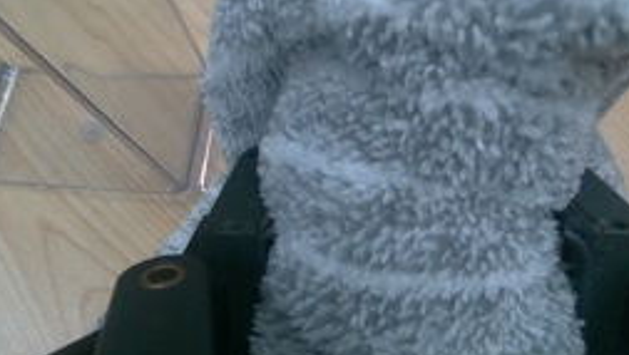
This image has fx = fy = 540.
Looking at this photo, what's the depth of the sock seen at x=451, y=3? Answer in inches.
2.5 inches.
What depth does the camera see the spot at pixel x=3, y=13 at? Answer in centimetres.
22.5 centimetres.
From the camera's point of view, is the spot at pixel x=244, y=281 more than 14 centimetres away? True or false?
False.
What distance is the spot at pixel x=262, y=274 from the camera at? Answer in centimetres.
7.6 centimetres.
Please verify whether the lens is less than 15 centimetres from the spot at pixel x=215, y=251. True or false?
True.
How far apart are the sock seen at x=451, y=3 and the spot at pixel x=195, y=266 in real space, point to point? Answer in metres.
0.047 metres.
